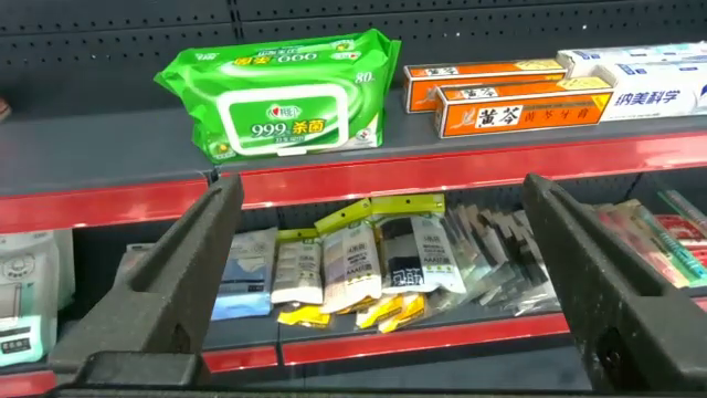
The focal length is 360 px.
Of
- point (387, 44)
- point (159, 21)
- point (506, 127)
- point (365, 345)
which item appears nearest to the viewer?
point (387, 44)

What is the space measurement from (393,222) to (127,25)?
58.6cm

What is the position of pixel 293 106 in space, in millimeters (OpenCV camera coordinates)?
(-53, -85, 324)

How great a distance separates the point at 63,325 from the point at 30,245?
6.64 inches

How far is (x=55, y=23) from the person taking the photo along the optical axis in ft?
1.728

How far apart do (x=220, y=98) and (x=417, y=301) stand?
1.726ft

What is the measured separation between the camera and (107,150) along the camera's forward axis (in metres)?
0.404

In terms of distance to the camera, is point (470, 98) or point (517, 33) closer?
point (470, 98)

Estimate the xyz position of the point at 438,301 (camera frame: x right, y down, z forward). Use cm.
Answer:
(16.8, 19.7, 69.7)

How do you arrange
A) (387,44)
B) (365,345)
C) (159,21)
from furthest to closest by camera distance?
(365,345), (159,21), (387,44)

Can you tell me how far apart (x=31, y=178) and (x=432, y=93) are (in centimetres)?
44.7

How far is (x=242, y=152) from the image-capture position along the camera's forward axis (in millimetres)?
358

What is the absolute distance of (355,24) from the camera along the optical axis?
1.868ft

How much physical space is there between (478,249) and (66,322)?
875 mm

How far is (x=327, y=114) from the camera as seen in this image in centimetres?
33.6

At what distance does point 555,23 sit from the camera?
60.2cm

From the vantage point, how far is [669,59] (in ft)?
1.331

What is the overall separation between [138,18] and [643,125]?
697mm

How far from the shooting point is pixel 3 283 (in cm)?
65.2

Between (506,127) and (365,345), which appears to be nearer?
(506,127)

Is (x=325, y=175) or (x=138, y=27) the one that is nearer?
(x=325, y=175)

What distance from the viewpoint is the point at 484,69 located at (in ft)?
1.411

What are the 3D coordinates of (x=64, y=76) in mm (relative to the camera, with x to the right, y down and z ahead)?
(-444, -191, 544)
